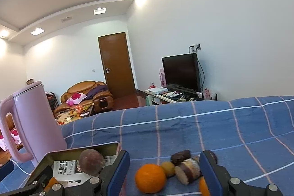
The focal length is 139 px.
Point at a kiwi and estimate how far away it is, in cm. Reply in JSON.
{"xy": [169, 168], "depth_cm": 20.6}
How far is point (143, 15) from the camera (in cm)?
245.1
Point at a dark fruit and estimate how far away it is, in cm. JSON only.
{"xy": [180, 156], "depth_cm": 21.9}
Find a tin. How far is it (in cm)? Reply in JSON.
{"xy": [49, 160], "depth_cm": 23.3}
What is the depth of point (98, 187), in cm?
6.7
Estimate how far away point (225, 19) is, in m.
0.985
